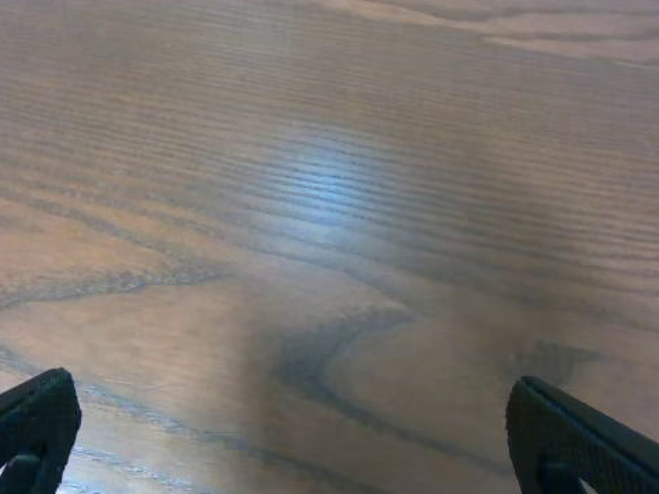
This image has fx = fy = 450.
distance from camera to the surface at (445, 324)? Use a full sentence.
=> The surface at (445, 324) lies at roughly 0.191 metres from the camera.
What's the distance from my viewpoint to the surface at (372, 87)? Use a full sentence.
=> In this image, the depth of the surface at (372, 87) is roughly 0.246 metres.
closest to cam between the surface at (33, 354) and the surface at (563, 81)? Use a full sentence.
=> When the surface at (33, 354) and the surface at (563, 81) are compared by distance to the camera, the closer is the surface at (33, 354).
